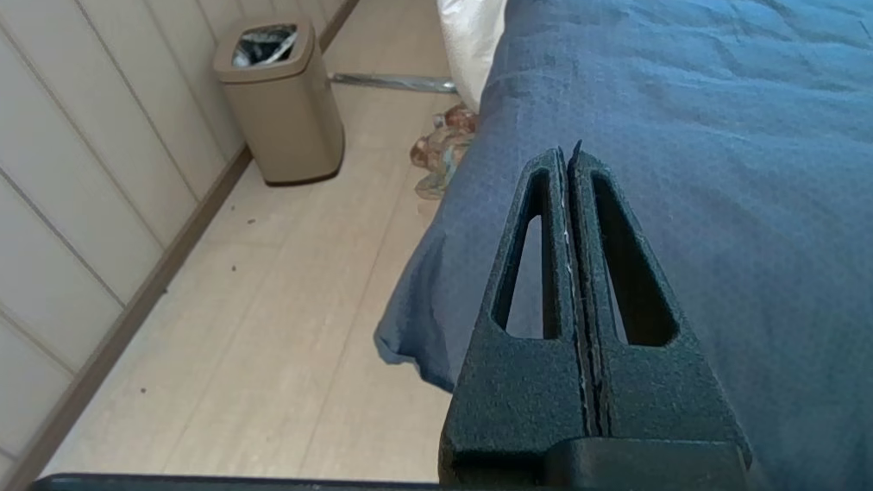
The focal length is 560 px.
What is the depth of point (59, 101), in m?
0.770
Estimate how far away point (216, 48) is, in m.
1.069
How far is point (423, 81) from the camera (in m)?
1.358
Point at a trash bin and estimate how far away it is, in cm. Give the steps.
Location: (281, 99)
Opposite edges: (255, 19), (302, 183)
Apparent size = sqrt((302 - 255)^2 + (183 - 19)^2) = 171 px
Actual size: about 32.6 cm
Depth = focal length * actual size / apparent size = 560 * 32.6 / 171 = 106.8 cm
